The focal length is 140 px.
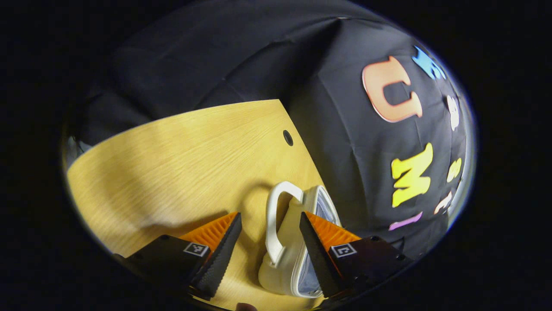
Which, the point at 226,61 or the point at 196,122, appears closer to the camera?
the point at 196,122

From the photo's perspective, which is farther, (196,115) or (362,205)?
(362,205)

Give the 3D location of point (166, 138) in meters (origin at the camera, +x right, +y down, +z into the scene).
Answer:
(-0.103, -0.020, 0.099)

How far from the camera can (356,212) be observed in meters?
0.597

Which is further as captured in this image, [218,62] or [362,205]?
[362,205]

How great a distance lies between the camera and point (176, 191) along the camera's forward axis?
3.66 inches

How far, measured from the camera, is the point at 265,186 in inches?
8.30

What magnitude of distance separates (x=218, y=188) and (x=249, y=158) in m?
0.079

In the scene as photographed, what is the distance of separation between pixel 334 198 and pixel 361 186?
153 millimetres

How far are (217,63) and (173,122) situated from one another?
1.355 ft

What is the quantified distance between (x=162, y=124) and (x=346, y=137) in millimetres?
524

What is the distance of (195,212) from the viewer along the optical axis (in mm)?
101

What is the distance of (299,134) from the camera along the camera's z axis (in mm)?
512

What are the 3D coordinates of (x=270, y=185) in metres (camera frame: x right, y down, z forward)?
(-0.008, 0.055, 0.224)

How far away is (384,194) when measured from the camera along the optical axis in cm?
49.8

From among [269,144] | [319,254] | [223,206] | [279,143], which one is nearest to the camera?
[319,254]

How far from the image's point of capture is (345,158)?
495 mm

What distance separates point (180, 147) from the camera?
0.364 feet

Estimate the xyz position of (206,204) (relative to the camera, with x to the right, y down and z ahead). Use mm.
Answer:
(-67, 53, 115)

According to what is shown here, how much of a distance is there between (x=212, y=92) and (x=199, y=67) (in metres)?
0.149

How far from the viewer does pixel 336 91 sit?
388 millimetres

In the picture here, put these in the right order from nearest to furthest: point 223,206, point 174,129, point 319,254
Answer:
point 319,254 → point 174,129 → point 223,206

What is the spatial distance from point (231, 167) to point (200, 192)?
0.058 meters
